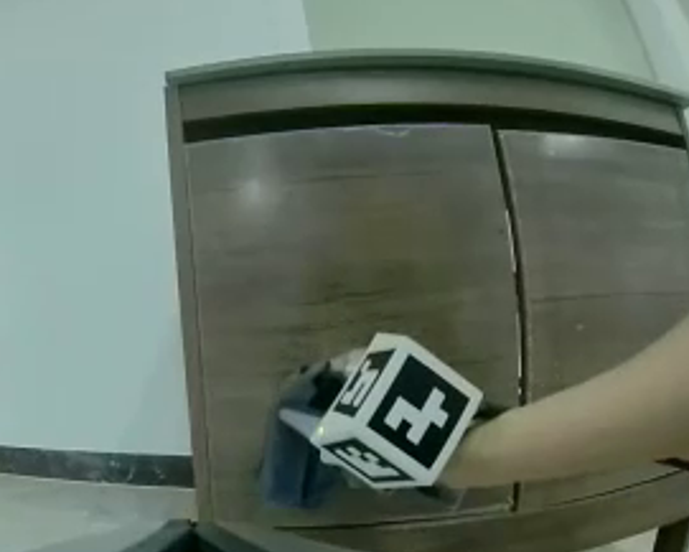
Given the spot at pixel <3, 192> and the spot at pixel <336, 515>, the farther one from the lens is the spot at pixel <3, 192>.
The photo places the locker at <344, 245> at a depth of four hundred eighteen millimetres.
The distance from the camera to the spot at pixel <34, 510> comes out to five hundred seventy millimetres.
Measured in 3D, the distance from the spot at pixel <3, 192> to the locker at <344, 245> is one thousand nineteen millimetres.
